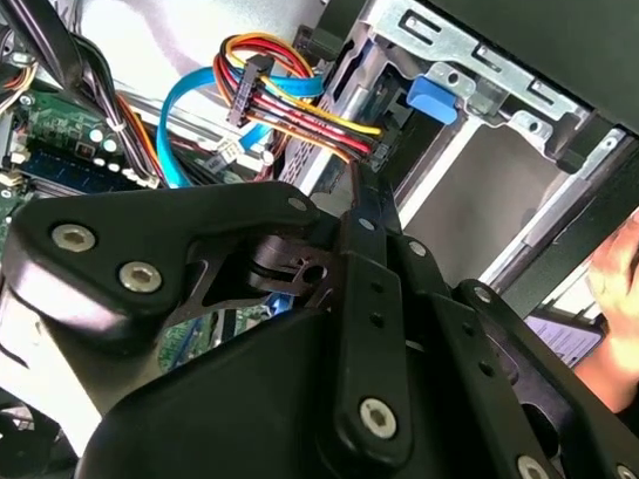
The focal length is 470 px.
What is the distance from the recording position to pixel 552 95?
141 mm

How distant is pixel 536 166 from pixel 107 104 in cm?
20.5

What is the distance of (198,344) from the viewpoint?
1.171ft

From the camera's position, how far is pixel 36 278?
0.070m

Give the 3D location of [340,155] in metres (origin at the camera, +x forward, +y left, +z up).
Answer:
(0.161, -0.007, 0.029)

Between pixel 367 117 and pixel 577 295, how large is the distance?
0.376 m

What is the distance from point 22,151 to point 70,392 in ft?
0.872

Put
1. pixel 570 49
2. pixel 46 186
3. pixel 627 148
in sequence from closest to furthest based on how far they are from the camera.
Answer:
pixel 570 49 → pixel 627 148 → pixel 46 186

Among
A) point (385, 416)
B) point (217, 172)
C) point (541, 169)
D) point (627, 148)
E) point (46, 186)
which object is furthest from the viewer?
point (46, 186)

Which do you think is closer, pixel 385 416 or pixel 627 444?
pixel 385 416

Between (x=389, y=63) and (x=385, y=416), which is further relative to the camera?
(x=389, y=63)

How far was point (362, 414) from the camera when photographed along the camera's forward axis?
0.217 feet

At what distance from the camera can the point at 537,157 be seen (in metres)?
0.206

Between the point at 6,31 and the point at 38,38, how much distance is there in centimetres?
5.0

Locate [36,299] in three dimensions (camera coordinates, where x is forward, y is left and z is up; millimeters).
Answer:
(73, 44, -9)

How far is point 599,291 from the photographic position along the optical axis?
16.32 inches

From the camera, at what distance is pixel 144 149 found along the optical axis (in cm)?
24.6

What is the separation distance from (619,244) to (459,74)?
320 millimetres

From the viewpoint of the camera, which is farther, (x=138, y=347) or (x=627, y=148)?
(x=627, y=148)

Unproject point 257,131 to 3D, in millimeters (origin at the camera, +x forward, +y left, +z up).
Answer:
(265, 35, 62)

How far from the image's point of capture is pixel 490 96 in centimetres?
15.7

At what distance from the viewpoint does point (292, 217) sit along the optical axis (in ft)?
0.360

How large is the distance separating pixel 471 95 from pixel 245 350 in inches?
4.76
